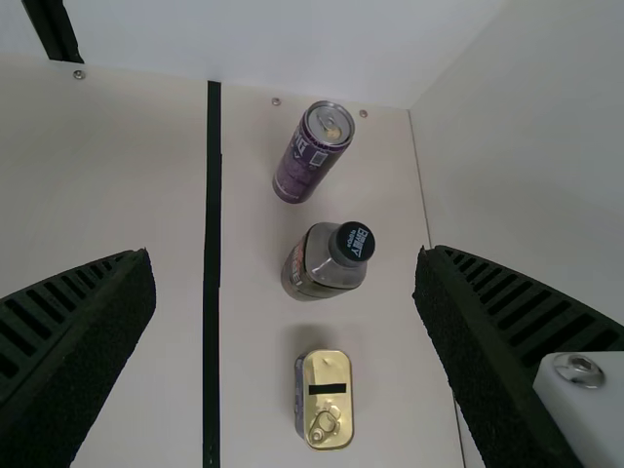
Check: the bottle at (317,268) nearer than 200 millimeters to camera?
Answer: Nope.
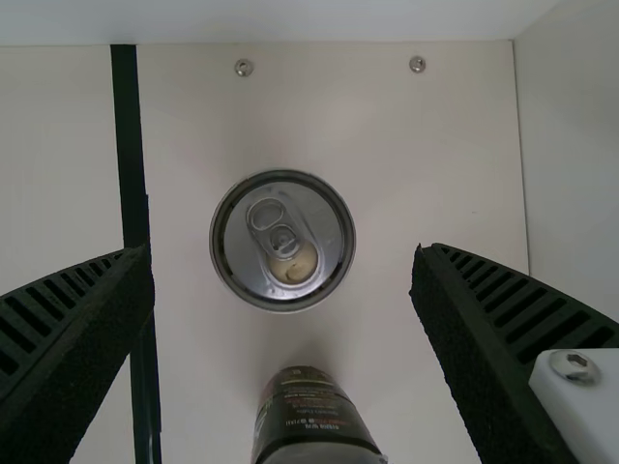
Check: the can at (283,243) nearer than 93 millimeters to camera?
Answer: Nope.
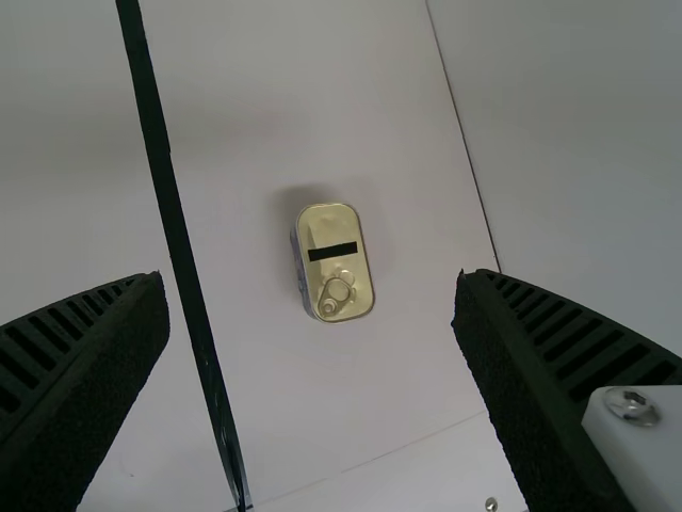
Check: the tin at (335,268) nearer than 800 millimeters to camera?
Answer: Yep.
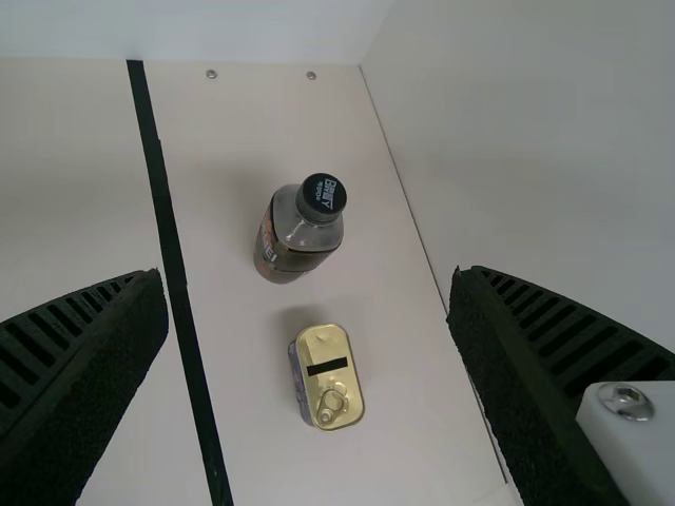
Check: the bottle at (297,237) nearer than 270 millimeters to camera?
Answer: Nope.
